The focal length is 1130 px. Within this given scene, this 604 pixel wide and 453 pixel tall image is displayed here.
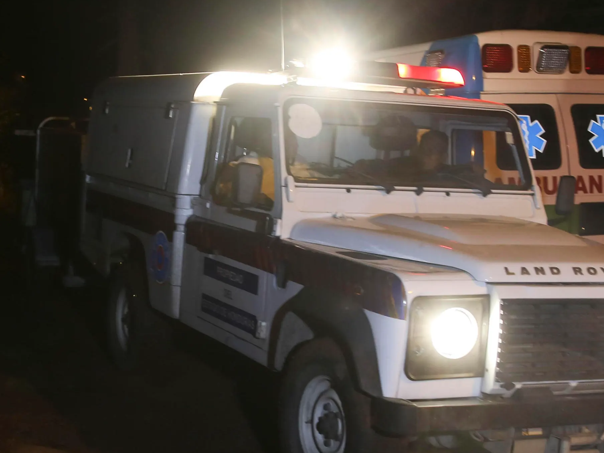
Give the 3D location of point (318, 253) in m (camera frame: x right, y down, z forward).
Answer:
(0.07, 0.13, 5.46)

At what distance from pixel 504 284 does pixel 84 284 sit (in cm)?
557

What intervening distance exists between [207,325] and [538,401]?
231cm

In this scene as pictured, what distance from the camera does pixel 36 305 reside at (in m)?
10.5

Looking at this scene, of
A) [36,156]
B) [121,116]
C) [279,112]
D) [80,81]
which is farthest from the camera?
[80,81]

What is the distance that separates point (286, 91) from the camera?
6.46 metres

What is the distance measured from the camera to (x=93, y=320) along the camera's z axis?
992 cm

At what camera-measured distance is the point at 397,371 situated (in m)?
4.80

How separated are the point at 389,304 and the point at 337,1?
17.1 metres

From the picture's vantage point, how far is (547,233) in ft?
19.7

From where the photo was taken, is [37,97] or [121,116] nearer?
[121,116]

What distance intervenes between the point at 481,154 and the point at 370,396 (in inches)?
97.6

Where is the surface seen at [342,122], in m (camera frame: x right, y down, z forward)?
(0.22, -0.59, 6.58)

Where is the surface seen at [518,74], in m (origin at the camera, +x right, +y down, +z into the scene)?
(1.75, -1.24, 9.55)

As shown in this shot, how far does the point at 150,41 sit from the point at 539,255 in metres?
18.3

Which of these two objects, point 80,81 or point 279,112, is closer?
point 279,112

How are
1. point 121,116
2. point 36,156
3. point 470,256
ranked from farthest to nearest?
point 36,156
point 121,116
point 470,256

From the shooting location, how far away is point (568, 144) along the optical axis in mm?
9607

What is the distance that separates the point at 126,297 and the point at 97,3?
1521 cm

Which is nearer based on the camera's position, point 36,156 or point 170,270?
point 170,270

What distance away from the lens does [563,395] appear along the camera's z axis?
5.13 m

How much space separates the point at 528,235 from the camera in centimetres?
583

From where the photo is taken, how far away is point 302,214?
609 cm
